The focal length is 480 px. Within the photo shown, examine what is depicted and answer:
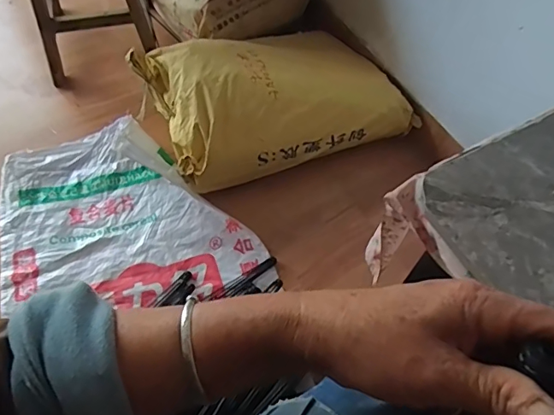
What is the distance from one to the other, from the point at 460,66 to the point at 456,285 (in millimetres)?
1000

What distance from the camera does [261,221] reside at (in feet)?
4.190

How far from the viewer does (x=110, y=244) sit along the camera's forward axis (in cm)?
122.0

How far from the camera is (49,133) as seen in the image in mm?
1414

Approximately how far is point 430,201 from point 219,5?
3.889 feet

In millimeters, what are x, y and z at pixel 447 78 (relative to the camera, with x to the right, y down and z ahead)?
(406, -307, 1153)

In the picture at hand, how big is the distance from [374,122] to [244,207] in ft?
1.368

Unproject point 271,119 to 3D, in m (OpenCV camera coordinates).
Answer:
(-0.014, -0.221, 1.208)

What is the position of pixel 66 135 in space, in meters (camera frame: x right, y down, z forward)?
(-0.620, -0.212, 1.422)

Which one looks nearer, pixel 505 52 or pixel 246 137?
pixel 505 52

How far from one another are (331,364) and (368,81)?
1233mm

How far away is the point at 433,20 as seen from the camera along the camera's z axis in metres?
1.157

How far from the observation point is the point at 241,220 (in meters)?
1.270

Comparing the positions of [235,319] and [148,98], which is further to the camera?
[148,98]

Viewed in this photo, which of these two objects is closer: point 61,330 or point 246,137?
point 61,330

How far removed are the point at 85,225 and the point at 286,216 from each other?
522 millimetres

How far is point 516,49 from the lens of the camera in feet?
3.212

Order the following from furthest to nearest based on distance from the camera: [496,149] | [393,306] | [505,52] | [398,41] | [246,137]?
[398,41], [246,137], [505,52], [496,149], [393,306]

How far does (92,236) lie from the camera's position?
1233 mm

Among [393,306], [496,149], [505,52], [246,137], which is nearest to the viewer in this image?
[393,306]

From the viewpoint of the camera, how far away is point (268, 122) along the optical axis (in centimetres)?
120.6

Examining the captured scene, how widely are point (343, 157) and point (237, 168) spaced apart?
0.998 ft

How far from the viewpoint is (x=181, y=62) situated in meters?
1.216
